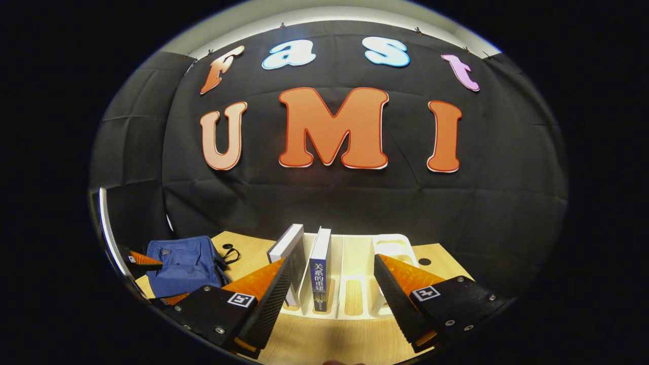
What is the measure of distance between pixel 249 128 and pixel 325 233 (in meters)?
0.532

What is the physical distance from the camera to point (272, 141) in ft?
1.879

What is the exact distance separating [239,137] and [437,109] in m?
0.805

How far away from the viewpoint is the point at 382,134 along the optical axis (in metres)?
0.519

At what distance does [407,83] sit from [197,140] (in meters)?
0.969

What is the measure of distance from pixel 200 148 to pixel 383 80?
0.860 metres

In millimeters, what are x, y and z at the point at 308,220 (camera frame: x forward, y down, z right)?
(651, 162, -70)

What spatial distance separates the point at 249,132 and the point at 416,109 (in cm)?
65.7

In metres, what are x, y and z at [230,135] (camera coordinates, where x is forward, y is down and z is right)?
(0.560, -0.235, -0.389)

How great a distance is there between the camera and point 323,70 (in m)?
0.488

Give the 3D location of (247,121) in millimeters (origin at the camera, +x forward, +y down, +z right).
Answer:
(560, -295, -316)

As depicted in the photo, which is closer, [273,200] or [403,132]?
[403,132]

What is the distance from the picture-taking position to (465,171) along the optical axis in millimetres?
510

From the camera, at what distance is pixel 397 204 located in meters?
0.591

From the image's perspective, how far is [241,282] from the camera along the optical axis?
9.4 centimetres

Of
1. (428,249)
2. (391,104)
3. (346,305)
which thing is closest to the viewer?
(346,305)

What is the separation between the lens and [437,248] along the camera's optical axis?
60.0 centimetres

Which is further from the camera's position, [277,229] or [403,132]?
[277,229]

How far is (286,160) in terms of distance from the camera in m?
0.581

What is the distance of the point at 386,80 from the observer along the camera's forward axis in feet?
1.528

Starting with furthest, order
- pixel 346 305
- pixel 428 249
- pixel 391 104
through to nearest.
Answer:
pixel 428 249
pixel 391 104
pixel 346 305

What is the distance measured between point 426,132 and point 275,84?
630 mm
